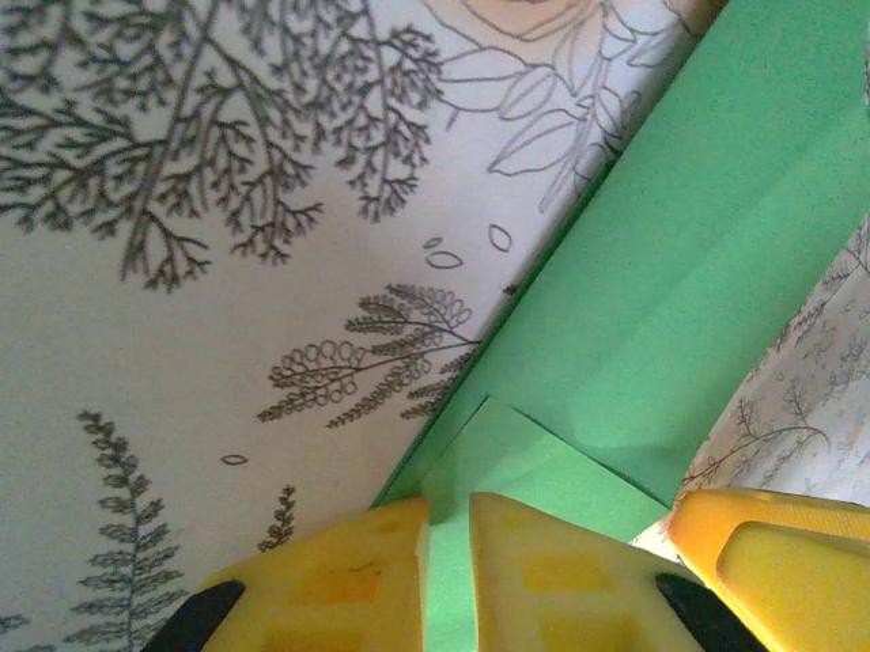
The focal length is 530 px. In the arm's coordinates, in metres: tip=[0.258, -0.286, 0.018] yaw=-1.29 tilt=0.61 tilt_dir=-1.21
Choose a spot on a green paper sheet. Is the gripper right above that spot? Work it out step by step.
Green paper sheet: pixel (736, 196)
Going straight down, the gripper lands at: (440, 511)
Error right in the image: about 0.073 m
Error up in the image: about 0.049 m
Image right, in the arm's axes = (cos(yaw), sin(yaw)) = (cos(-1.29), sin(-1.29)) = (0.277, -0.961)
Image up, in the arm's axes = (-sin(yaw), cos(yaw)) = (0.961, 0.277)
Move = error right * image right + error up * image up = 0.073 * (0.277, -0.961) + 0.049 * (0.961, 0.277) = (0.067, -0.057) m
Goal = tip + move = (0.258, -0.286) + (0.067, -0.057) = (0.325, -0.343) m
Distance to move = sqrt(0.067^2 + (-0.057)^2) = 0.088 m
Lined up (within 0.02 m)? 0.088 >= 0.02, so no
